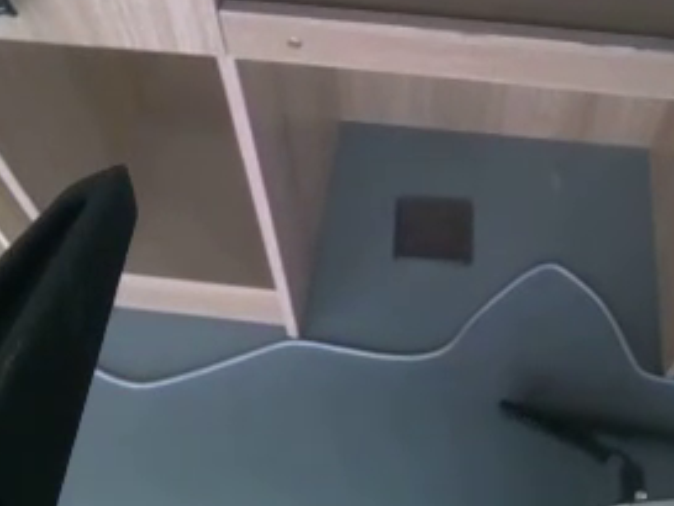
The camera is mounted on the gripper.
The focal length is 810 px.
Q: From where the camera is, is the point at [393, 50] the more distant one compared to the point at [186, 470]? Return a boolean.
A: False
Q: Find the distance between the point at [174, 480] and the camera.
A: It's roughly 105.0 cm from the lens.
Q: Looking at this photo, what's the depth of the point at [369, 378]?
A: 110.3 cm or so.
